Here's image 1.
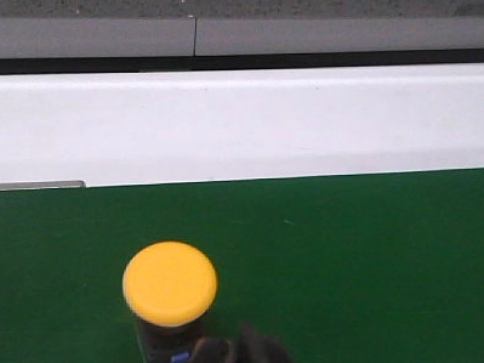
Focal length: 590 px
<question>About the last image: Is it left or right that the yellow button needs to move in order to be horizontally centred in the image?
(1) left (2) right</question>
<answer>2</answer>
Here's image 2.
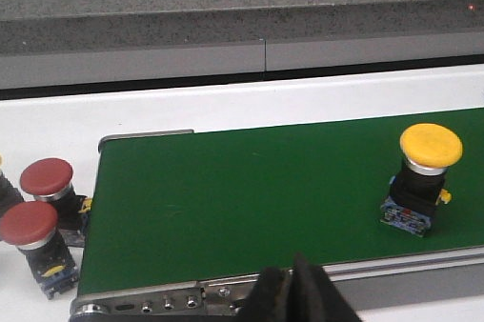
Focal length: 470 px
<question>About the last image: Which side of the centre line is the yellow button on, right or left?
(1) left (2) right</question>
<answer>2</answer>
